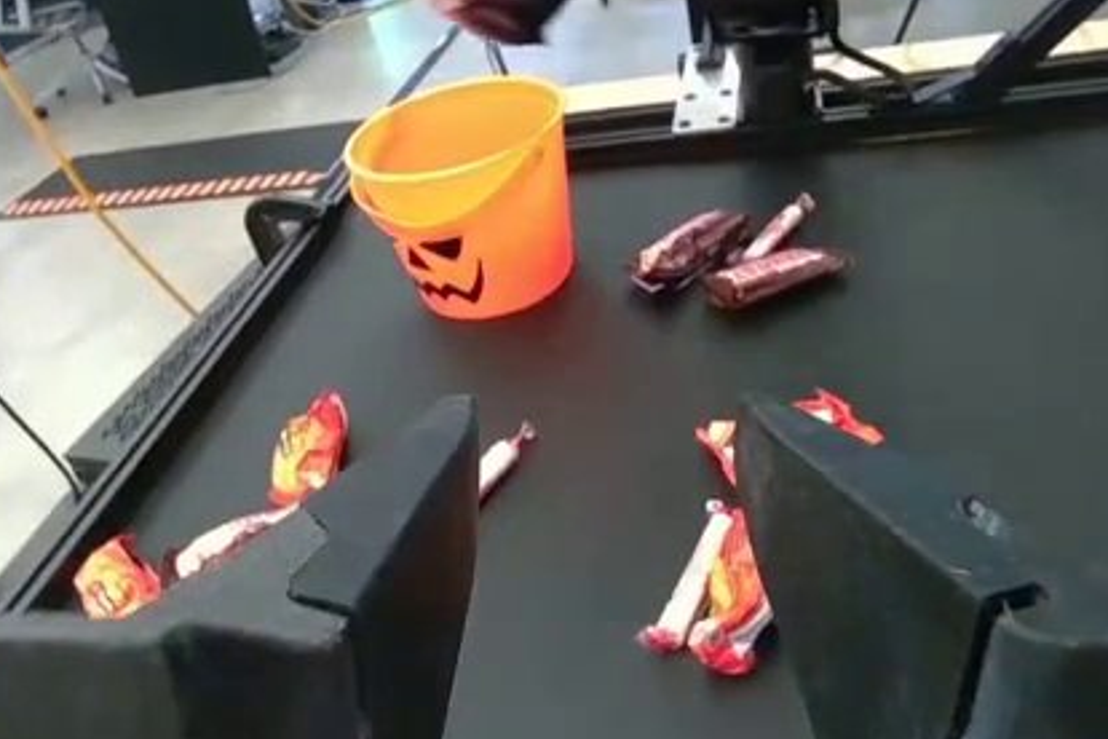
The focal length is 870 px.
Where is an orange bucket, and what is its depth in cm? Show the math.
Location: (458, 178)
Edge pixels: (362, 207), (568, 193)
Size in the image = √((568 - 362)² + (207 - 193)²) = 206 px
True size ≈ 13.0 cm
Depth = focal length · true size / size in the image = 870 · 13.0 / 206 = 54.9 cm
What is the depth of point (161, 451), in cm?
52.3
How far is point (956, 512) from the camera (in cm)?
7.3
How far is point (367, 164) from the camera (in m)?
0.579
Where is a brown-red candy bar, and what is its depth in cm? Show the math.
Location: (745, 285)
Edge pixels: (710, 297), (831, 252)
Size in the image = √((831 - 710)² + (297 - 252)²) = 129 px
True size ≈ 7.9 cm
Depth = focal length · true size / size in the image = 870 · 7.9 / 129 = 53.3 cm
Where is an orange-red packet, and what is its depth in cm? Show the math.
Location: (121, 585)
Edge pixels: (80, 600), (142, 563)
Size in the image = √((142 - 80)² + (600 - 563)²) = 72 px
True size ≈ 3.6 cm
Depth = focal length · true size / size in the image = 870 · 3.6 / 72 = 43.5 cm
